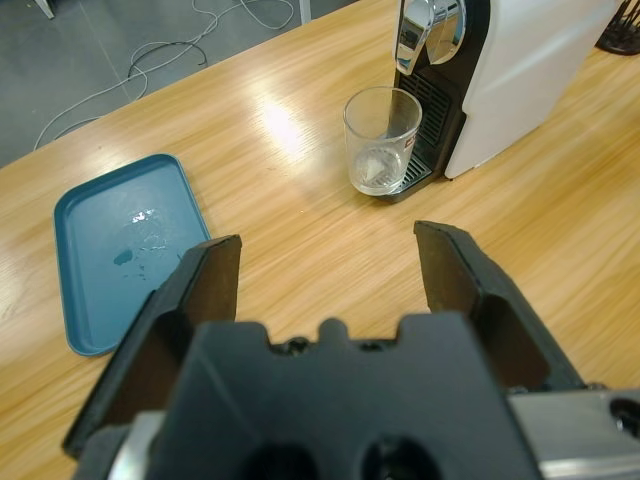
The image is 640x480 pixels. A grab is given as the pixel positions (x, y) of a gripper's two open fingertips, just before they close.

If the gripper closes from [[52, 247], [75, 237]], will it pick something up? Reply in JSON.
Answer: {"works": true}

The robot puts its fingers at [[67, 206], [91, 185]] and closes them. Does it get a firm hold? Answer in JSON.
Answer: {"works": false, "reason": "too_narrow"}

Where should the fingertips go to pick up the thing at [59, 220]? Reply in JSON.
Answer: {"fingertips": [[55, 279], [78, 268]]}

